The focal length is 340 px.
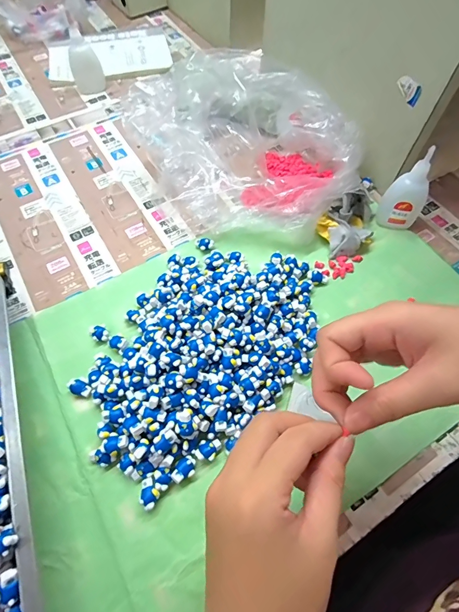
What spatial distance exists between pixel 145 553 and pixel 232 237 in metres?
0.31

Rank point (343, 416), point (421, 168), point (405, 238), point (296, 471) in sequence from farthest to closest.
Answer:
point (405, 238) > point (421, 168) > point (343, 416) > point (296, 471)

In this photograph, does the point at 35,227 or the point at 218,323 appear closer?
the point at 218,323

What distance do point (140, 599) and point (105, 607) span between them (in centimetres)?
2.5

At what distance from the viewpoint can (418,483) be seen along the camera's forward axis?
0.28 m

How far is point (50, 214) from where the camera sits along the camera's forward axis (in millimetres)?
424

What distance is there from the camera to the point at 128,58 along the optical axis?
57.9 cm

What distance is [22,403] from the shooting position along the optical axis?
31.3 cm

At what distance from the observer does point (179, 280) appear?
35.4 cm

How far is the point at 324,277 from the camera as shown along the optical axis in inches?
14.80

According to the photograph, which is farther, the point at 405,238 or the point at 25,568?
the point at 405,238

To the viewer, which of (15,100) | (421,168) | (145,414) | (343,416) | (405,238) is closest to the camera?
(343,416)

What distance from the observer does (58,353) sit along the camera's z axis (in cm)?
33.6

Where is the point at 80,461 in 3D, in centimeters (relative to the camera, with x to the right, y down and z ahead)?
(-12.5, 13.1, 29.0)

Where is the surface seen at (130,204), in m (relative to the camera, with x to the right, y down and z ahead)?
(-0.124, -0.128, 0.432)

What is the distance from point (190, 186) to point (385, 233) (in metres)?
0.23

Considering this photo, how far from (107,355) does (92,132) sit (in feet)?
1.15

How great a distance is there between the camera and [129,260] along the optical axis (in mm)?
392

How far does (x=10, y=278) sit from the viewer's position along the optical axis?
377mm

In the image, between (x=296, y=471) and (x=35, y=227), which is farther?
(x=35, y=227)

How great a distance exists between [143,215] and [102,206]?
0.179 ft

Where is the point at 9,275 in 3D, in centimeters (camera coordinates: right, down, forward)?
(-24.2, -3.4, 37.8)

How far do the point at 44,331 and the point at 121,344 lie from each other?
8.5 centimetres
